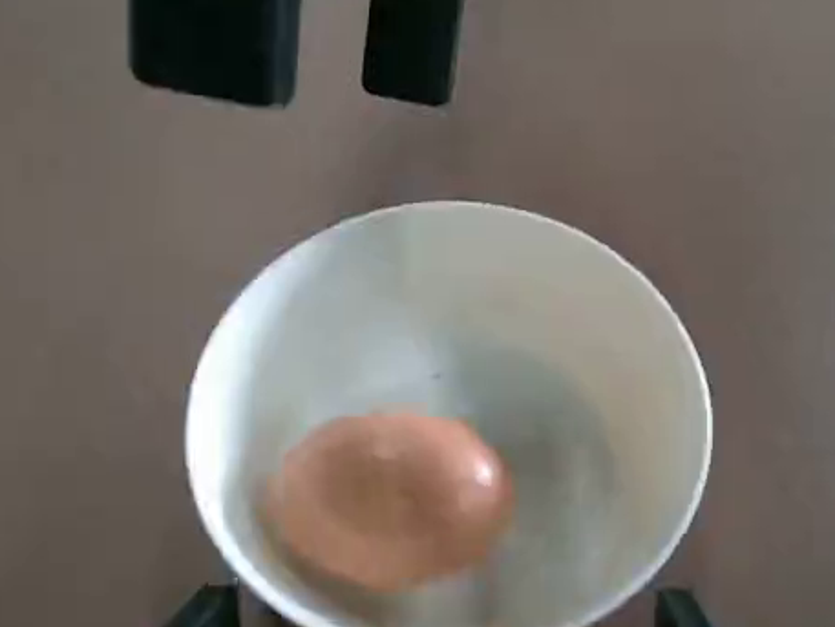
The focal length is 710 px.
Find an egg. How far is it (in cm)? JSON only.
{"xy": [388, 494], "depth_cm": 16.3}
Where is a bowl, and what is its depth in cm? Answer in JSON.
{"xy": [450, 284], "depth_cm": 18.7}
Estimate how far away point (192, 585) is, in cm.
18.0
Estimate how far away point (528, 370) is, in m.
0.196
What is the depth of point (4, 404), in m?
0.204
